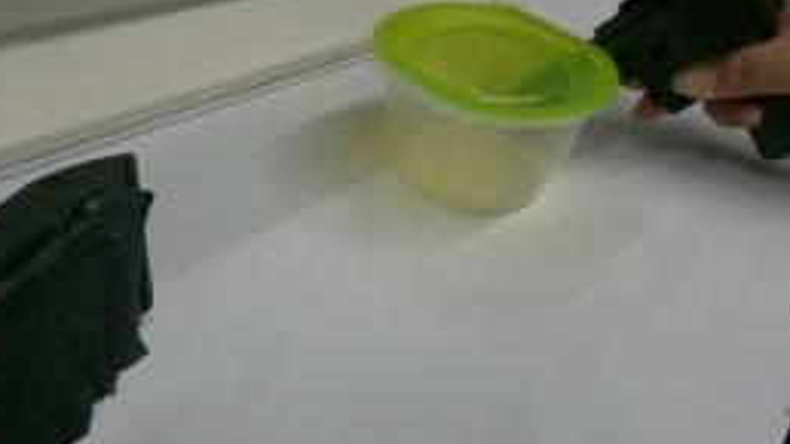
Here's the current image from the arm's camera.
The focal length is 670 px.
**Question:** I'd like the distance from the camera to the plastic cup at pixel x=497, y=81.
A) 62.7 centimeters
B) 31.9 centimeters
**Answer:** B) 31.9 centimeters

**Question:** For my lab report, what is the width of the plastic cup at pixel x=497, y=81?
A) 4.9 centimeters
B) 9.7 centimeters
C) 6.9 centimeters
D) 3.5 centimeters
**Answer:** B) 9.7 centimeters

